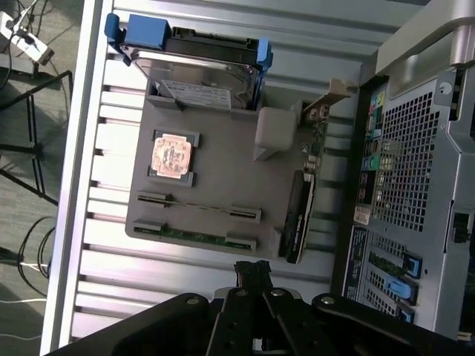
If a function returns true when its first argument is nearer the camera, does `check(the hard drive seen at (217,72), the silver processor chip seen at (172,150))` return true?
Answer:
yes
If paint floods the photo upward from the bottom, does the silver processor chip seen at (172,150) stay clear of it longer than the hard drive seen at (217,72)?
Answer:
no
